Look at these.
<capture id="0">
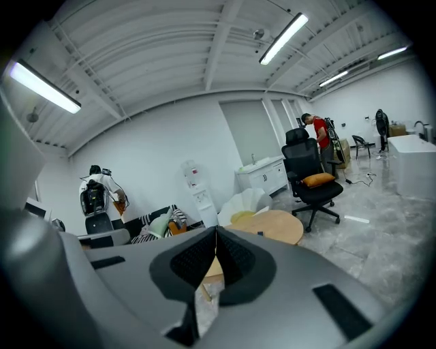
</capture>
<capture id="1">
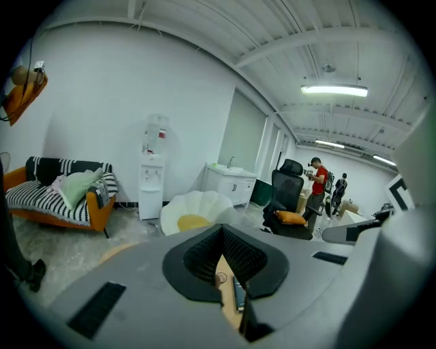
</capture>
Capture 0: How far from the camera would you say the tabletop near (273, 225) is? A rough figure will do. about 0.7m
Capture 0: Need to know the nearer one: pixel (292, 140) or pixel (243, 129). pixel (292, 140)
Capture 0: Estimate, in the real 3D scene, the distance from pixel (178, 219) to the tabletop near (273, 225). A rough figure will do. about 1.3m
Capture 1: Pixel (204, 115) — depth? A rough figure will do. about 1.5m
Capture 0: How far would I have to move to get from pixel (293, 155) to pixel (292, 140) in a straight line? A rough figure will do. about 0.2m
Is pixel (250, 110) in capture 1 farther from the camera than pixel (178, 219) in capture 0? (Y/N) Y
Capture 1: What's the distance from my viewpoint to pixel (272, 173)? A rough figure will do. about 1.2m
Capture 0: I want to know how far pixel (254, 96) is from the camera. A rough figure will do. about 2.4m
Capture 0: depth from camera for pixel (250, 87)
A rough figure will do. about 2.1m
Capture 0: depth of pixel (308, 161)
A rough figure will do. about 1.1m
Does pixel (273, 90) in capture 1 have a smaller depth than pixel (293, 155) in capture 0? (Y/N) N
